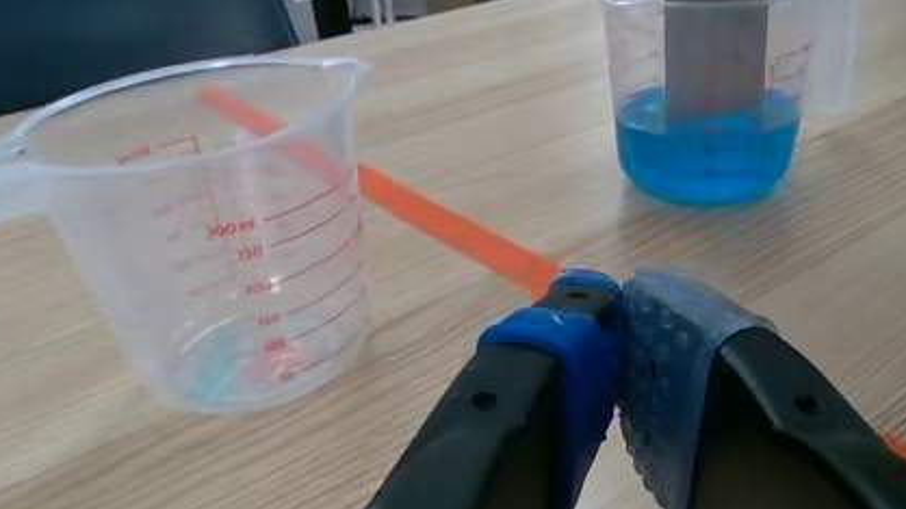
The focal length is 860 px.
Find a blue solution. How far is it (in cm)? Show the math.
Position in the image: (727, 157)
Endpoints: (618, 145), (793, 148)
Apparent size = sqrt((793 - 618)^2 + (148 - 145)^2) = 175 px
Physical size ≈ 7.3 cm
Distance = focal length * physical size / apparent size = 860 * 7.3 / 175 = 35.9 cm
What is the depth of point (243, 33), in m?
0.69
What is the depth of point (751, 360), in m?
0.10
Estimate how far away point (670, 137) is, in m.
0.35
